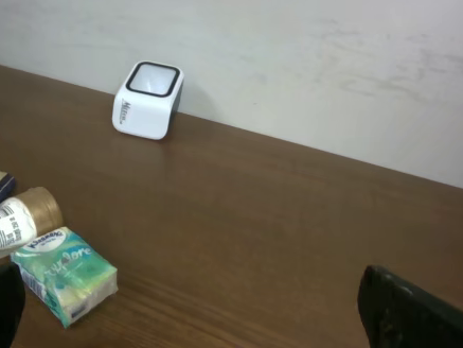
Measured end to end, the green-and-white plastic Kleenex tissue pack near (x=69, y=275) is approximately 7.6 cm.
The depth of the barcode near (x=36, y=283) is 26.1 cm.
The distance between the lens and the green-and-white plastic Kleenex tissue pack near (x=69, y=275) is 26.4 cm.
